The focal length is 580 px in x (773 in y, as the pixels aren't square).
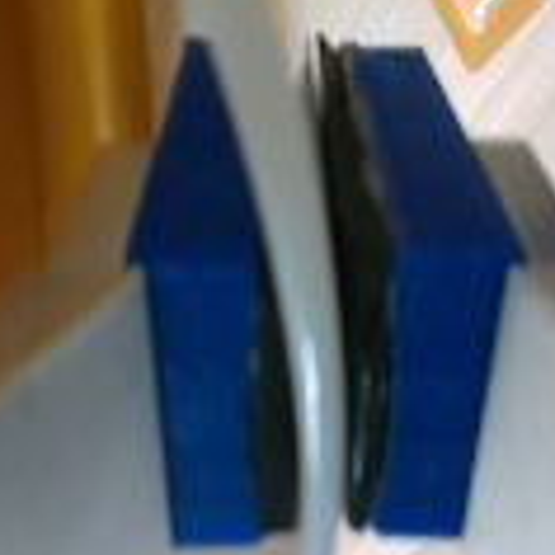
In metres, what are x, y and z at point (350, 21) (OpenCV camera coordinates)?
(0.042, -0.110, 0.332)

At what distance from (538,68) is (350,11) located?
10.8 cm

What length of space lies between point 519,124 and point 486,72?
32mm

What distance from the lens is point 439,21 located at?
32.5 centimetres

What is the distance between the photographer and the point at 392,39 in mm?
333

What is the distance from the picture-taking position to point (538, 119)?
0.340 meters

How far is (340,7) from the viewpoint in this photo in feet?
1.082

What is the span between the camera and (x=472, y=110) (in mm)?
344

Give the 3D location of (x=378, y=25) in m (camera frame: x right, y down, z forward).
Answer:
(0.057, -0.107, 0.331)

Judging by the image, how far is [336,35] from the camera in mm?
337

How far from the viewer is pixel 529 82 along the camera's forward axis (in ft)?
1.091

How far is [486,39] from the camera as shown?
31.0 centimetres

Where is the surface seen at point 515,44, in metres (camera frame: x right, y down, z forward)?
(0.132, -0.097, 0.325)

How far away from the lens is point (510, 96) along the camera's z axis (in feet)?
1.106
